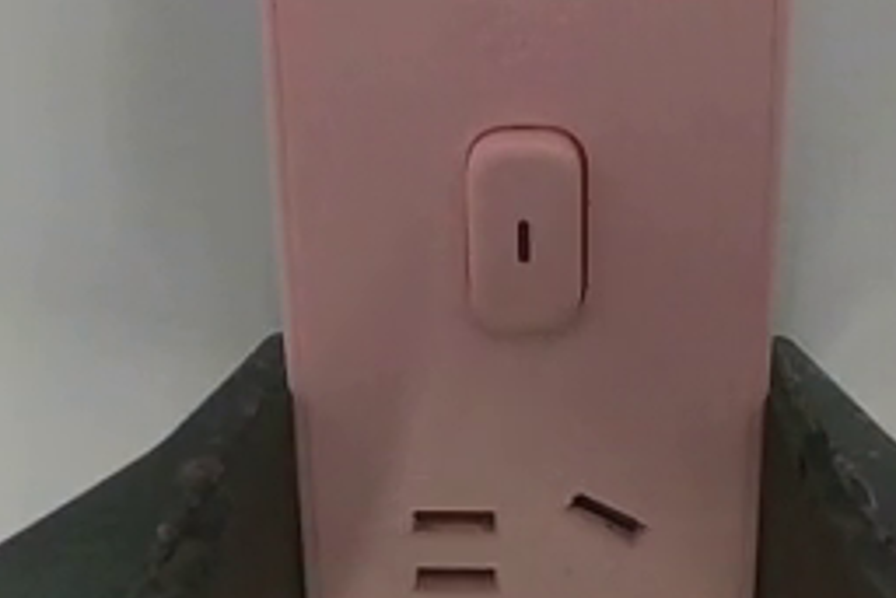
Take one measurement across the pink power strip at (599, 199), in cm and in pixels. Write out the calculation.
Actual size ≈ 4.3 cm
Edge pixels: (281, 199), (775, 199)
Size in the image = 775 - 281 = 494 px
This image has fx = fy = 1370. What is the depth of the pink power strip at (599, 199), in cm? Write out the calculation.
Depth = focal length × actual size / size in the image = 1370 × 4.3 / 494 = 11.9 cm
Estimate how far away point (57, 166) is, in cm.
14.8
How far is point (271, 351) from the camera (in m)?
0.137
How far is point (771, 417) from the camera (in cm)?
12.4
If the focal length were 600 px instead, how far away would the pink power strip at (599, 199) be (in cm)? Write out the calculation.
Depth = focal length × actual size / size in the image = 600 × 4.3 / 494 = 5.2 cm
